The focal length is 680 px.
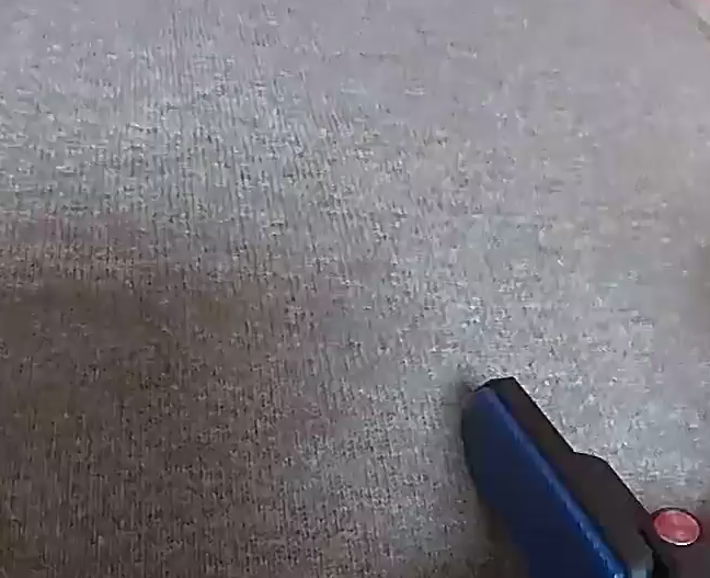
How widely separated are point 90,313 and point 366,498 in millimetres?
58

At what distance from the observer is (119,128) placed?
14.7 cm

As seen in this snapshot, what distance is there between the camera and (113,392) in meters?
0.108

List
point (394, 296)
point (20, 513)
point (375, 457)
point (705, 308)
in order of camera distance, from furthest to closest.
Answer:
point (705, 308) → point (394, 296) → point (375, 457) → point (20, 513)

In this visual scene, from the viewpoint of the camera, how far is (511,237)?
0.506 feet

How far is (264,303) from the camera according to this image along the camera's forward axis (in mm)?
127

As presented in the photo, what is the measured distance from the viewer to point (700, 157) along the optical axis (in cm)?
19.9

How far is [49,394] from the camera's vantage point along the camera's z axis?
104 mm

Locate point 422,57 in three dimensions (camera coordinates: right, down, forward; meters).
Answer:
(0.022, -0.069, 0.197)

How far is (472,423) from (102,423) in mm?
62

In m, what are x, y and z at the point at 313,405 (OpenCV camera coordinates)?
(-0.007, 0.020, 0.116)

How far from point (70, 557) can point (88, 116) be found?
0.102 meters

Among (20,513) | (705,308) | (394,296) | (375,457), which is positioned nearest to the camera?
(20,513)

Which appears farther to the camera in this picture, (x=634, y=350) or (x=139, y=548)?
(x=634, y=350)

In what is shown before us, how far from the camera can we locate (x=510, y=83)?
199 millimetres

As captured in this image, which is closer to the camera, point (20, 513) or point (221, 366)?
point (20, 513)

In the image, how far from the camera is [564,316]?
0.468 ft

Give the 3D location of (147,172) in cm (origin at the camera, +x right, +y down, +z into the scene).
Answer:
(-4.5, -2.5, 14.0)

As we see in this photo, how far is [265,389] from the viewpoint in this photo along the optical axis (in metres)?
0.116

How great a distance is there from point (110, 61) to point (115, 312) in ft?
0.268

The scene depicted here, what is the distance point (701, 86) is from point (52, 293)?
0.239 meters

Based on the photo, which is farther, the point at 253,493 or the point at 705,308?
the point at 705,308

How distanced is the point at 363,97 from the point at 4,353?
11.4 cm
